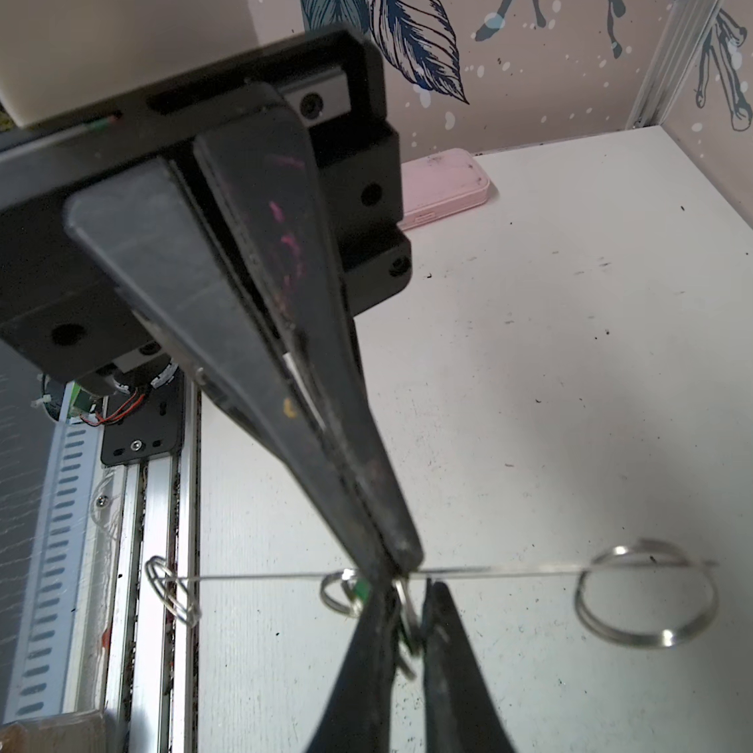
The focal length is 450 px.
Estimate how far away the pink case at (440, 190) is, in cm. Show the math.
Actual size ≈ 9.1 cm
Endpoints: (428, 155), (449, 216)
Apparent size = √((449 - 428)² + (216 - 155)²) = 65 px
Depth = focal length × actual size / apparent size = 450 × 9.1 / 65 = 63.0 cm
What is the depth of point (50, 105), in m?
0.093
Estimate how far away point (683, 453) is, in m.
0.433
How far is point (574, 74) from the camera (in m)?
0.688
